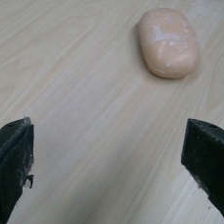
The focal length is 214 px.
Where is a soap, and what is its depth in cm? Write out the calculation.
Position in the image: (168, 41)
Opposite edges: (142, 50), (196, 35)
Size in pixels = √((196 − 142)² + (50 − 35)²) = 56 px
Real size ≈ 5.7 cm
Depth = focal length × real size ÷ size in pixels = 214 × 5.7 ÷ 56 = 21.8 cm
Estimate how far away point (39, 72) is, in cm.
22.1
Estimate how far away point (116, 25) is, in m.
0.256
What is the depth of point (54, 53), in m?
0.233
